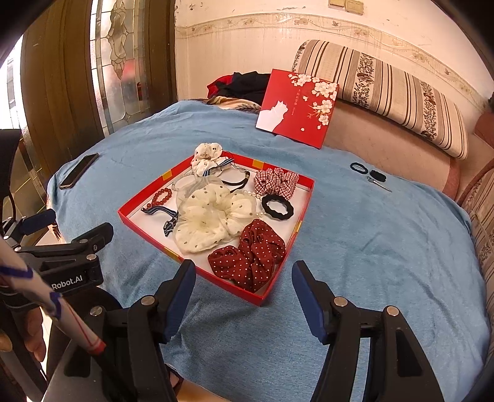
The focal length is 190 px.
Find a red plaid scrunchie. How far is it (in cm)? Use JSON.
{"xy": [278, 182], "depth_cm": 33.9}
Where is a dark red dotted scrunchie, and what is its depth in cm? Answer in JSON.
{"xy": [249, 264], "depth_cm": 21.4}
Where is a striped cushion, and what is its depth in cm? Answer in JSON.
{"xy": [369, 83], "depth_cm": 41.5}
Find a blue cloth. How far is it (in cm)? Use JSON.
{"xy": [400, 247], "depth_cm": 27.5}
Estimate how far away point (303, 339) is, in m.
0.178
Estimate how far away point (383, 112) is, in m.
0.426
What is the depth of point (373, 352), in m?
0.052
